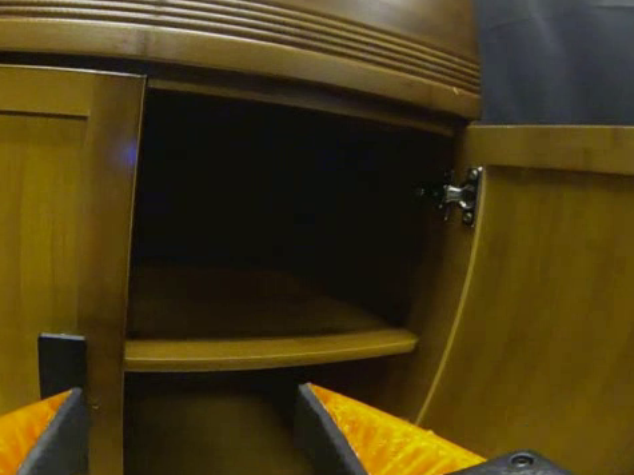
Query: Would you say the surface at (343, 407) is behind the surface at (58, 430), depth-wise, from the camera's view?
a: Yes
b: No
Result: a
Query: what depth is the surface at (230, 32) at
a: 29 cm
b: 6 cm
c: 10 cm
d: 17 cm
Result: d
Query: Depth estimate for the surface at (55, 434), please.
a: 6 cm
b: 16 cm
c: 4 cm
d: 10 cm
Result: d
Query: How far away does the surface at (148, 43) sit from the point where this was shot?
a: 26 cm
b: 15 cm
Result: b
Query: please estimate depth for the surface at (51, 454)
a: 17 cm
b: 5 cm
c: 2 cm
d: 9 cm
Result: d
Query: How far does the surface at (244, 39) lie from the point of view of this shot?
a: 8 cm
b: 17 cm
c: 4 cm
Result: b
